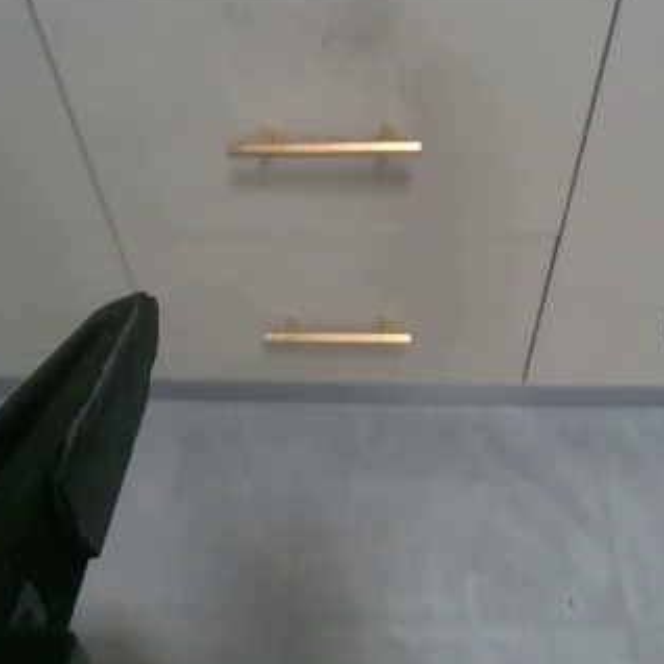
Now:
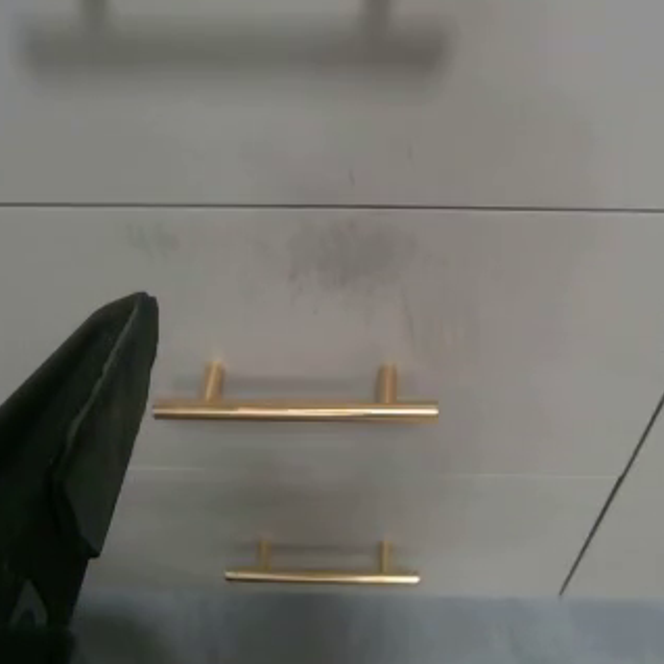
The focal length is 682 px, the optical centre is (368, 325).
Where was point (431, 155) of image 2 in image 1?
out of view
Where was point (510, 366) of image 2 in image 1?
[473, 118]
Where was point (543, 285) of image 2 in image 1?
[491, 37]
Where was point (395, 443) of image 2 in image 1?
[394, 202]
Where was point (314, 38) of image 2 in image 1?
out of view
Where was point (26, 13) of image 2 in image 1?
out of view
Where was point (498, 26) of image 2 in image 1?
out of view
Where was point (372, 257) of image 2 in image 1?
[379, 11]
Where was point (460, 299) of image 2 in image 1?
[437, 51]
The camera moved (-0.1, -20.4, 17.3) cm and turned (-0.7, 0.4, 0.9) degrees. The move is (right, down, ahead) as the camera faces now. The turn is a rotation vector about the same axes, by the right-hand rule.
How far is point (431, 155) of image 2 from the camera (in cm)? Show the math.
Same point in image 1: out of view, so can't triangulate
Depth by eye ≈ 27.4 cm
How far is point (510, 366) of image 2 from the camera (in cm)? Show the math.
Same point in image 1: (473, 118)
Lens distortion: small
Corrected for the turn = (473, 118) rotated by (0.7, -0.4, -0.9) degrees = (465, 107)
Parallax in y = 107 - 366 = -259 px
Pixels from centre = 107 - 325 = -218 px
Depth = (focal length · move down - pixels from centre · move ahead) / parallax = (682 · (-20.4) - (-218) · 17.3) / (-259) = (-13912.8 - (-3771.4)) / (-259) = -10141.4 / (-259) = 39.2 cm
